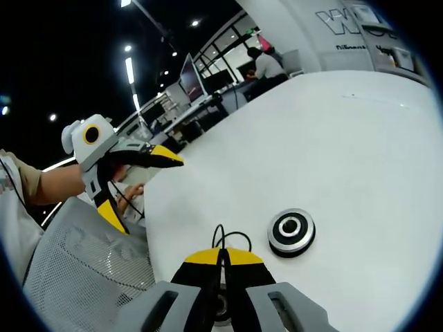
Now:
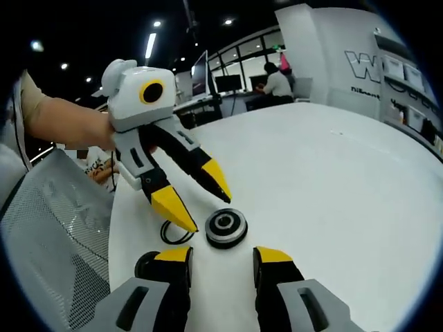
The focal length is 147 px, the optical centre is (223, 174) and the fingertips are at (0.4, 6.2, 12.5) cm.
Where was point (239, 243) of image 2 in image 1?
[309, 249]
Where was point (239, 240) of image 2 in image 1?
[308, 245]
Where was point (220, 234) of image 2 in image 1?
[287, 242]
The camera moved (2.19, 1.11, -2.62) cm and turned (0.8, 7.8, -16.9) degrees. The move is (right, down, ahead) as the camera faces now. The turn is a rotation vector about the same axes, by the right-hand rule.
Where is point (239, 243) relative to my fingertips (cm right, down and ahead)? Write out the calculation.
In image 1: (309, 249)
Lens distortion: too large to triangulate
Depth ≈ 14.0 cm
Right of the camera ≈ 1.7 cm
Down from the camera ≈ 7.1 cm
From the fingertips = (right, down, depth) - fingertips = (1.7, 7.1, 14.0) - (0.4, 6.2, 12.5) = (1.3, 0.9, 1.5) cm
Between the fingers? maybe
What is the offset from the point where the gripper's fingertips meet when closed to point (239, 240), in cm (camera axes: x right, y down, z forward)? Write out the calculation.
In image 1: (308, 245)
Lens distortion: too large to triangulate
Depth ≈ 13.1 cm
Right of the camera ≈ 1.6 cm
Down from the camera ≈ 6.3 cm
From the fingertips = (right, down, depth) - fingertips = (1.6, 6.3, 13.1) - (0.4, 6.2, 12.5) = (1.2, 0.1, 0.6) cm
Between the fingers? maybe
